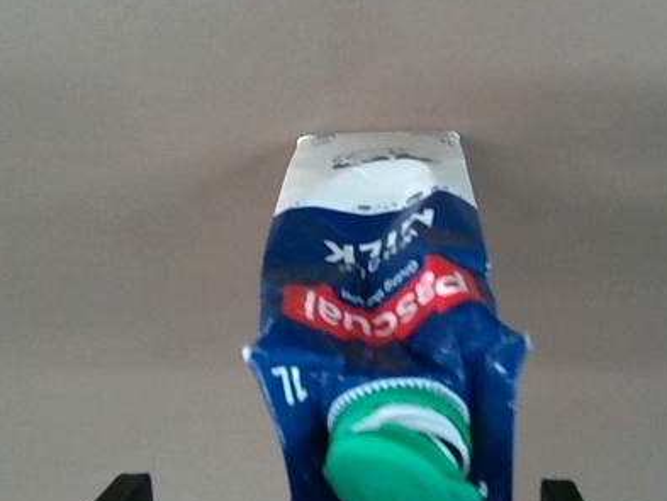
**Question:** From this vantage point, how far off is the spot at x=652, y=413? A rough figure will do.
**Answer:** The range from the camera to the spot at x=652, y=413 is 35 cm.

**Question:** Based on this photo, what's the distance between the spot at x=374, y=75 and the spot at x=588, y=489? A rough figure will do.
**Answer:** Between the spot at x=374, y=75 and the spot at x=588, y=489, the distance is 27 cm.

**Question:** Which one is more distant from the lens: the spot at x=355, y=483 or the spot at x=588, y=489?
**Answer:** Out of the spot at x=355, y=483 and the spot at x=588, y=489, the one further from the camera is the spot at x=588, y=489.

**Question:** How long would a straight line from the spot at x=498, y=260 to the spot at x=355, y=483 be? A rough figure will do.
**Answer:** Between the spot at x=498, y=260 and the spot at x=355, y=483, the distance is 21 cm.

